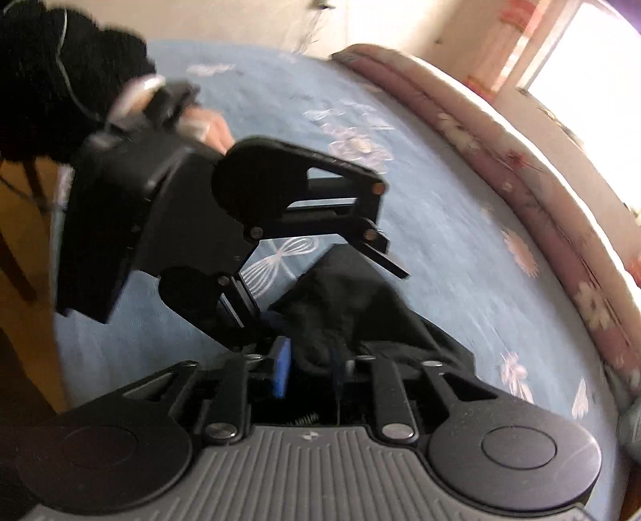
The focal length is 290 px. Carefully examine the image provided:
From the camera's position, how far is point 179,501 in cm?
3.5

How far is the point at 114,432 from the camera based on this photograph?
4.9 centimetres

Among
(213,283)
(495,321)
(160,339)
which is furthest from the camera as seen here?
(495,321)

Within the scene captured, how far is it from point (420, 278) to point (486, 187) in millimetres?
583

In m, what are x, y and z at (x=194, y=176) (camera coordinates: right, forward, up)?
(-0.054, 0.125, 0.045)

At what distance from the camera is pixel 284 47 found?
4.794 ft

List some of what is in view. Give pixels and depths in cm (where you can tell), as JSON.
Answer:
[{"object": "black sleeve", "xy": [48, 80]}, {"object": "black garment", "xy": [361, 305]}, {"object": "rolled floral quilt", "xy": [541, 180], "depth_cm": 66.3}, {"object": "bedspread", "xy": [441, 225], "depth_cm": 51.4}]

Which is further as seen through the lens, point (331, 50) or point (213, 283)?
point (331, 50)

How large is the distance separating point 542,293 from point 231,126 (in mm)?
765

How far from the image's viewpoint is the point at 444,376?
3.27 inches

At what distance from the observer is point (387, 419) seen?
62 mm

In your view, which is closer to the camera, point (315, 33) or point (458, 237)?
point (458, 237)

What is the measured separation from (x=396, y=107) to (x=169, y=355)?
1.01 meters

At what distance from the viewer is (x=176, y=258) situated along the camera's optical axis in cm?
15.1

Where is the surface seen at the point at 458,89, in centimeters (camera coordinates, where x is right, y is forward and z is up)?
(53.3, 82.9, 66.7)

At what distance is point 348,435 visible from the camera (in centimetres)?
5.7

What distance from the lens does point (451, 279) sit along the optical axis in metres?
0.43

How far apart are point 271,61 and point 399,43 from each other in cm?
173.6
